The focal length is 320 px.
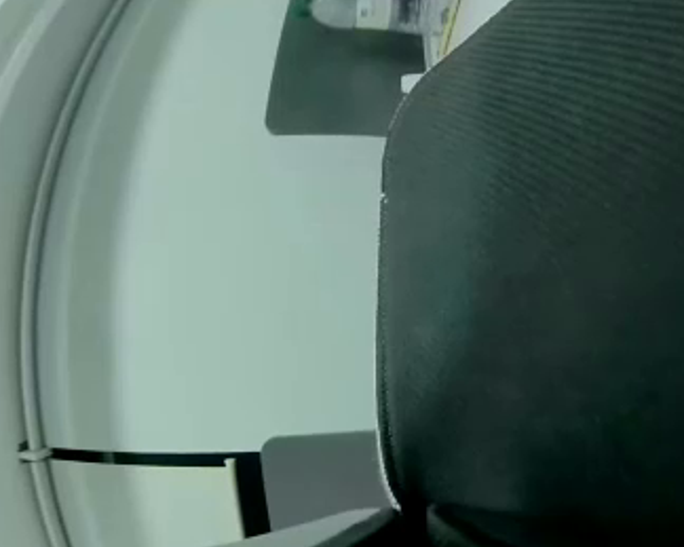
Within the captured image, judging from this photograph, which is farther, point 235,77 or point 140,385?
point 235,77

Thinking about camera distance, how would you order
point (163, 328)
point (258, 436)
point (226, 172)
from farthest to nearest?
point (226, 172) > point (163, 328) > point (258, 436)

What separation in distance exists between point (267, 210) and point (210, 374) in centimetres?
38.9

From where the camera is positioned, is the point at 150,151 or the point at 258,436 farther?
the point at 150,151

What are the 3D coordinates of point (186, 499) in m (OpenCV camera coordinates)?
(-0.391, 0.497, 0.618)

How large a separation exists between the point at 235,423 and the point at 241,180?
1.829 feet

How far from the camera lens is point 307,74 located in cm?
49.8

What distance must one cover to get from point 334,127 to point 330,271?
31.6 cm

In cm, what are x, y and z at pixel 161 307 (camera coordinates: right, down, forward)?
(-42.2, 6.3, 72.9)

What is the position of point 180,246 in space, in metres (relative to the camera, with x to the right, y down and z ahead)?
(-0.381, -0.074, 0.762)

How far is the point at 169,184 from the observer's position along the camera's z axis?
0.81m

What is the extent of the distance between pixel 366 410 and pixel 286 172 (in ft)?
1.90

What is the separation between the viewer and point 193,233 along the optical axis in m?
0.77

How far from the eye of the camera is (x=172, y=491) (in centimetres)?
62.4

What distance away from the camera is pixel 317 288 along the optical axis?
711 millimetres

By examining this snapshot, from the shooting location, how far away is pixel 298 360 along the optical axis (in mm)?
676

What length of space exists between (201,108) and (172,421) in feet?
2.60

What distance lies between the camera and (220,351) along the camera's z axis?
0.69 m

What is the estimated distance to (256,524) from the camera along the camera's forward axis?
23.47 inches

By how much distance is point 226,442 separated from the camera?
2.114 feet

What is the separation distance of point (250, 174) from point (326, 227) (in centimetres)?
23.5

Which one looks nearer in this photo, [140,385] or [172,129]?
[140,385]

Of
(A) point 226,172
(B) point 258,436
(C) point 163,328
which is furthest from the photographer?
(A) point 226,172
